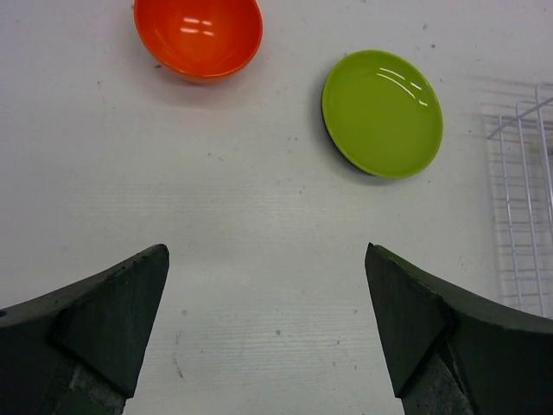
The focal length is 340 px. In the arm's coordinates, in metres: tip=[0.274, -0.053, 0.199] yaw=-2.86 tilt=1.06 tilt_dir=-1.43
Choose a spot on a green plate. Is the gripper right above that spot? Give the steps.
Green plate: at (381, 105)
Spot straight below the gripper: (224, 272)
Offset right in the picture ≈ 0.172 m
Offset up in the picture ≈ 0.190 m
Picture right, in the arm's axes = (cos(yaw), sin(yaw)) = (cos(-2.86), sin(-2.86)) = (-0.961, -0.278)
Picture up, in the arm's axes = (-sin(yaw), cos(yaw)) = (0.278, -0.961)
Move = offset right × picture right + offset up × picture up = 0.172 × (-0.961, -0.278) + 0.190 × (0.278, -0.961) = (-0.112, -0.230) m
Goal = tip + move = (0.274, -0.053) + (-0.112, -0.230) = (0.162, -0.283) m
Length of the move = √((-0.112)² + (-0.230)²) = 0.256 m
Lined up (within 0.02 m)? 0.256 ≥ 0.02, so no
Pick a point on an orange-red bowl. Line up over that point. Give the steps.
Orange-red bowl: at (204, 39)
Spot straight below the gripper: (224, 272)
Offset right in the picture ≈ -0.031 m
Offset up in the picture ≈ 0.228 m
Picture right, in the arm's axes = (cos(yaw), sin(yaw)) = (cos(-2.86), sin(-2.86)) = (-0.961, -0.278)
Picture up, in the arm's axes = (-sin(yaw), cos(yaw)) = (0.278, -0.961)
Move = offset right × picture right + offset up × picture up = -0.031 × (-0.961, -0.278) + 0.228 × (0.278, -0.961) = (0.093, -0.210) m
Goal = tip + move = (0.274, -0.053) + (0.093, -0.210) = (0.367, -0.263) m
Length of the move = √(0.093² + (-0.210)²) = 0.230 m
Lined up before moving (within 0.02 m)? 0.230 ≥ 0.02, so no
